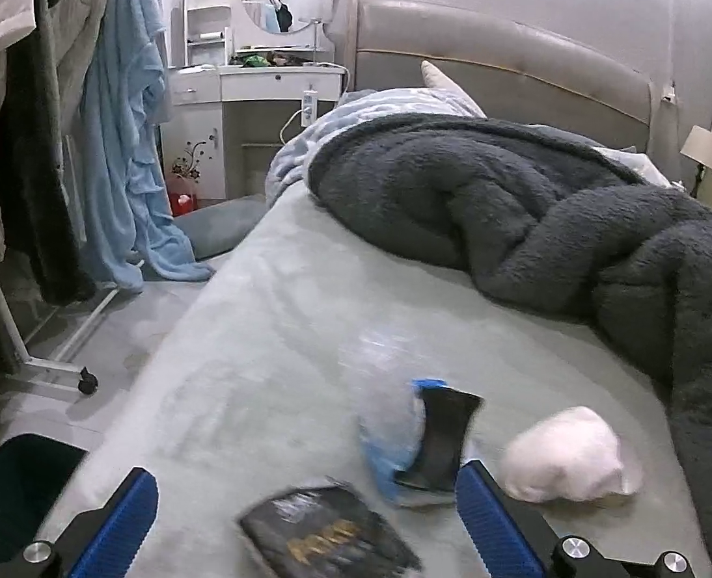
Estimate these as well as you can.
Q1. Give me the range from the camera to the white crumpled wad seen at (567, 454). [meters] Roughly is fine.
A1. Depth: 0.15 meters.

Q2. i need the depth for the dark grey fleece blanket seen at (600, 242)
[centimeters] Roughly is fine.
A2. I'd estimate 31 centimeters.

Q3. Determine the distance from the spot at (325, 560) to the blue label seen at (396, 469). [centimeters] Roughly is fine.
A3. 6 centimeters or so.

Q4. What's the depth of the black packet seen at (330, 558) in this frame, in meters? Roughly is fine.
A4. Somewhere near 0.13 meters.

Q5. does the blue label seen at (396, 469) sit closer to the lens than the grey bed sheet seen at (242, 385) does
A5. Yes.

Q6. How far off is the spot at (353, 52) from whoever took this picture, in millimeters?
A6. The depth is 1469 millimeters.

